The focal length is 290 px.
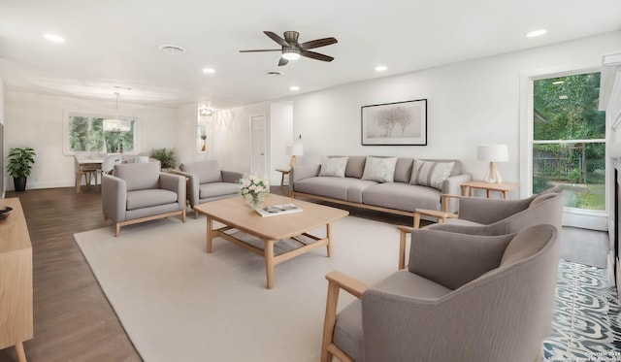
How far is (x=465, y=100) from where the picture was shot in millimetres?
4398

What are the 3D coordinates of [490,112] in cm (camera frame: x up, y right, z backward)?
(99, 258, -418)

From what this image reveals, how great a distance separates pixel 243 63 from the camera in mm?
4484

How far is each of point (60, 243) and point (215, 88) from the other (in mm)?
4162

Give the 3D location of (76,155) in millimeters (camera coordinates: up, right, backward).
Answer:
(639, -5936, -7406)

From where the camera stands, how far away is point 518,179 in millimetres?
4035

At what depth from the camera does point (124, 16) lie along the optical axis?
289 centimetres

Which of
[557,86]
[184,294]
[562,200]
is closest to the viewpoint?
[562,200]

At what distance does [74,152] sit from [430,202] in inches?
344

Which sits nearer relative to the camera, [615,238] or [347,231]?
[615,238]

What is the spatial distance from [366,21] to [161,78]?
4.03 m

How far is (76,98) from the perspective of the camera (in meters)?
7.52

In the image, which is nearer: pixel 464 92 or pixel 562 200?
pixel 562 200

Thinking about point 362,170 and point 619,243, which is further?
point 362,170

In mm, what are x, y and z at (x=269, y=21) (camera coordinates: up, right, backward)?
(1641, -425, -3016)

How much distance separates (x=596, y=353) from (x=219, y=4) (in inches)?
142

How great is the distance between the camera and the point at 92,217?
438 cm

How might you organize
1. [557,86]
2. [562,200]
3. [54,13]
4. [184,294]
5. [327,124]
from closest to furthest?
[562,200] → [184,294] → [54,13] → [557,86] → [327,124]

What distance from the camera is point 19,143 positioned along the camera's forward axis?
6.95m

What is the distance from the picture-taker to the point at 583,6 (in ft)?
8.92

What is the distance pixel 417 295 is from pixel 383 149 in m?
4.30

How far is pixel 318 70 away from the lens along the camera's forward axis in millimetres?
4875

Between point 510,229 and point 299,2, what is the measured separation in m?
2.44
